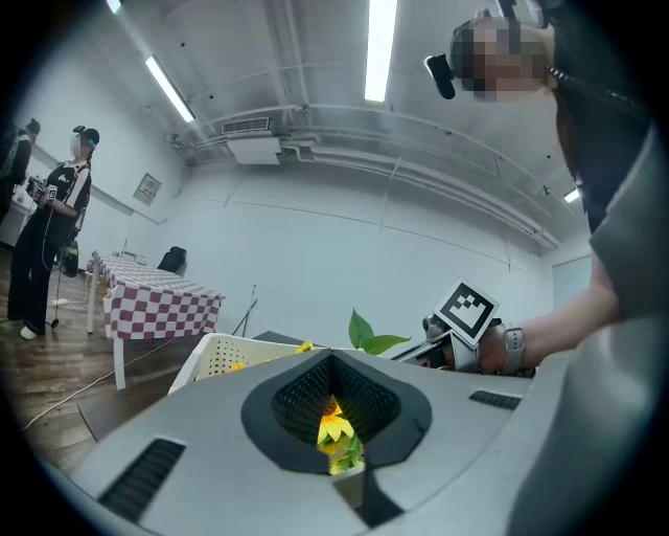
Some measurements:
[INFO] estimated 3D distance, the basket located at (225, 357) to the surface at (419, 282) (feet): 6.9
[INFO] the surface at (246, 244) range from camera (feet): 6.9
[INFO] the surface at (261, 214) distance to camera (feet): 7.2
